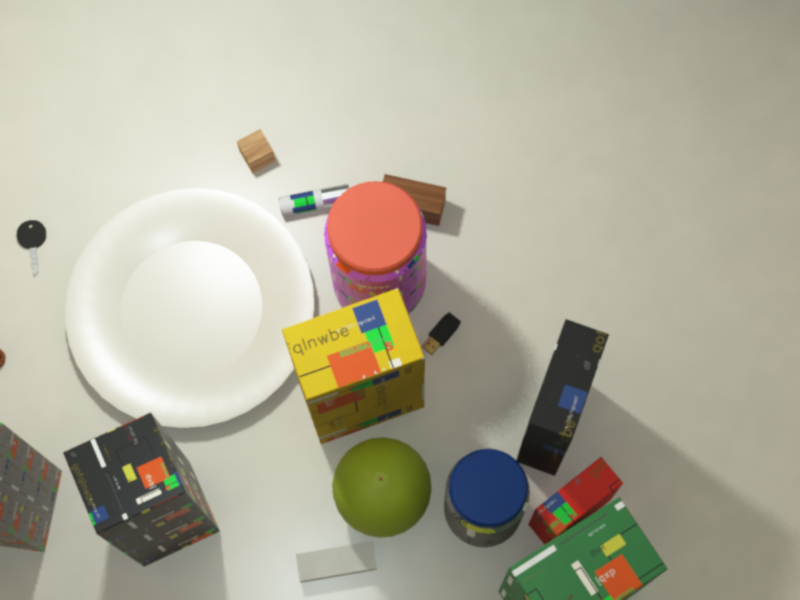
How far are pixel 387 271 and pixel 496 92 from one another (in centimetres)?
28.2

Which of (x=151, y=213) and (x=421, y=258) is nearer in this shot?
(x=421, y=258)

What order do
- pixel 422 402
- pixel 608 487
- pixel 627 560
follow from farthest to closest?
pixel 422 402 > pixel 608 487 > pixel 627 560

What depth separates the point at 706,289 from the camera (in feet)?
4.485

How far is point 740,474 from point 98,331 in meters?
0.577

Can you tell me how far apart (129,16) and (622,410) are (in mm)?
596

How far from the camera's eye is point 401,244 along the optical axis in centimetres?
122.4

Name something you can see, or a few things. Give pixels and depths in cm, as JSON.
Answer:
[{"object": "battery", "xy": [310, 200], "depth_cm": 137.8}]

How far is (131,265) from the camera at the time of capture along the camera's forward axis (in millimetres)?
1375

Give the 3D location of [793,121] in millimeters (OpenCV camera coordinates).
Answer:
(365, -166, 1413)

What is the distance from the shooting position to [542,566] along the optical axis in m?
1.130

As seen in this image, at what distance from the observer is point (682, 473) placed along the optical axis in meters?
1.320

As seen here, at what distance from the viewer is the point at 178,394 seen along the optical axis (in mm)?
1335

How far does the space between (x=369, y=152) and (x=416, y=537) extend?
0.358 meters

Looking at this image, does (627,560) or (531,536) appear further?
(531,536)

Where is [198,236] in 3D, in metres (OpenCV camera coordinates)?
(-0.183, -0.058, 1.382)

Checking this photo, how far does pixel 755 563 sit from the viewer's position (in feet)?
4.253

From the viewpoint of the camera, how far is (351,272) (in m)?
1.236
